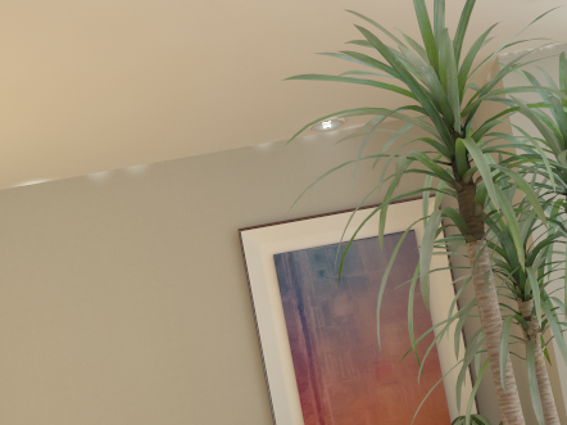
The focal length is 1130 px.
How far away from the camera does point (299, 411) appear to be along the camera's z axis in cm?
706

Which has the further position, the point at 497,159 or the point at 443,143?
the point at 497,159

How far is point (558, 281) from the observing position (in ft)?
20.6

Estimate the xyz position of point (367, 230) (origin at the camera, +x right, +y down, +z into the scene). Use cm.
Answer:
(54, 12, 730)

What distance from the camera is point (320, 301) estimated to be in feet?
23.6

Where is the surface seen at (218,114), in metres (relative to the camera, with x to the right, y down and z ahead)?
(-0.37, -0.54, 6.73)

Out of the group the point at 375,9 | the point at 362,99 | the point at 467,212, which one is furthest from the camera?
the point at 362,99

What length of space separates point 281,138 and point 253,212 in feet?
1.65

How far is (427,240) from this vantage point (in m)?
2.25

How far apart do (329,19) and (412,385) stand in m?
2.50

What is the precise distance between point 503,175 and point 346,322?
181 inches

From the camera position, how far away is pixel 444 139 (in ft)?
8.42

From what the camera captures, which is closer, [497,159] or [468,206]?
[468,206]

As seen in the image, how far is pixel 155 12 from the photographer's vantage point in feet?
17.1

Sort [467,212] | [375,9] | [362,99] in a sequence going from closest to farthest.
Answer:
1. [467,212]
2. [375,9]
3. [362,99]

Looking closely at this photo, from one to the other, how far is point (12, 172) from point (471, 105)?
5013mm

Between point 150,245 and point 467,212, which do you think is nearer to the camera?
point 467,212

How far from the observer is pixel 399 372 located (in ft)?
23.2

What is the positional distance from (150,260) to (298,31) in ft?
7.12

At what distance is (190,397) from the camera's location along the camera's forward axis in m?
7.11

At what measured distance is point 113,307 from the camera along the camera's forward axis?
724cm

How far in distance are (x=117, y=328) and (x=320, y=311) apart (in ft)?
4.22

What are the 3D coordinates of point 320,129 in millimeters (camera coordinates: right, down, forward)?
(232, -506, 7256)
